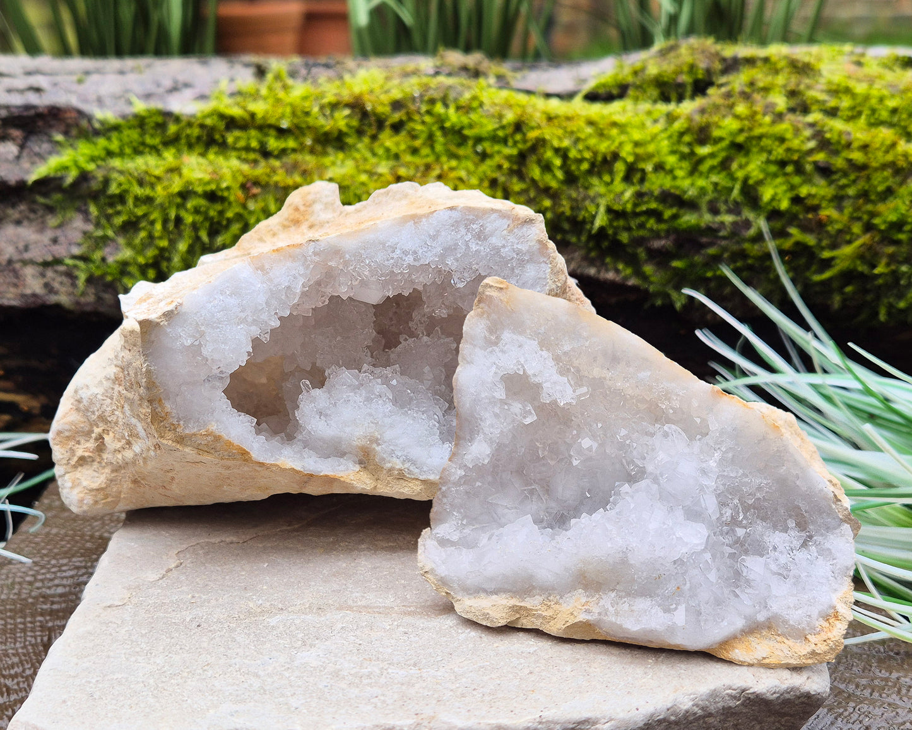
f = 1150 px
Prompt: What distance is there between point (x=21, y=232) and the geode half at pixel (x=295, y=354)?
Response: ~10.9 centimetres

Prompt: Is it the case that point (x=72, y=268) lies farther from the camera than the geode half at pixel (x=295, y=354)? Write 1 for yes and 0 for no.
Response: 1

Prompt: Which is further off, point (x=656, y=424) or point (x=21, y=232)?
Response: It would be point (x=21, y=232).

Prompt: Estimate the real-world distance between point (x=699, y=621) and point (x=72, y=268).
Response: About 18.7 centimetres, straight-line.

Prompt: What's the z-distance of point (x=699, y=621) from the camera?
Response: 19.5 centimetres, roughly.

